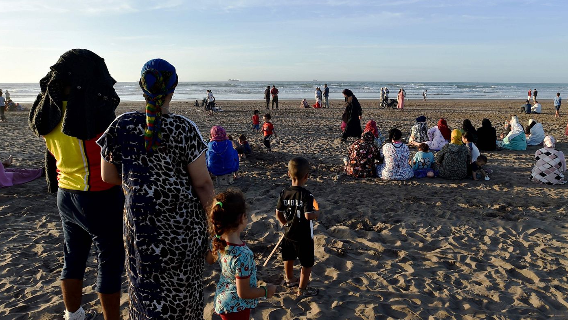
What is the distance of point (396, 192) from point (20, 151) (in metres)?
9.97

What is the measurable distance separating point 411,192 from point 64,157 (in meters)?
5.72

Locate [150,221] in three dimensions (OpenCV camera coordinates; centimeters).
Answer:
(-73, 34, 200)

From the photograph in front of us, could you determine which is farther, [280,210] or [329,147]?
[329,147]

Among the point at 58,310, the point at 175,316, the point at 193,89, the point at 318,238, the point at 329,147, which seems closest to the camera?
the point at 175,316

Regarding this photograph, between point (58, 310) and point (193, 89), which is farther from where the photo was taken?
point (193, 89)

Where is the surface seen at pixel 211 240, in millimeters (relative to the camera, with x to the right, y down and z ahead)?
(-460, 515, 2327)

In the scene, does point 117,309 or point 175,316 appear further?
point 117,309

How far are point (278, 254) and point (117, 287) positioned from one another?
2149 millimetres

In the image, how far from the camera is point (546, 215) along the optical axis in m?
5.53

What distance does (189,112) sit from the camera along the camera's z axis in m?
21.6

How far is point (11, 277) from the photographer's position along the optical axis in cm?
379

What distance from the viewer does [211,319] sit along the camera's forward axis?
3098mm

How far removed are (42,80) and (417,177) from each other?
6.88 metres

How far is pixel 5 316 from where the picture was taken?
124 inches

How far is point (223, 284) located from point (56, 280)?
242cm

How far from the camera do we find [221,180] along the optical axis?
23.9 feet

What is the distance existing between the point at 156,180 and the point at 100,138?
39cm

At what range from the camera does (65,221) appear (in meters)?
2.58

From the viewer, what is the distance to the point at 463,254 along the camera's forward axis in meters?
4.34

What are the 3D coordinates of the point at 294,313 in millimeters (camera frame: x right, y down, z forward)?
(90, 1353, 3209)

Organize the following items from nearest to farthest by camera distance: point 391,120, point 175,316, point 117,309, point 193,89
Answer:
point 175,316
point 117,309
point 391,120
point 193,89

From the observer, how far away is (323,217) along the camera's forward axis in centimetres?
550
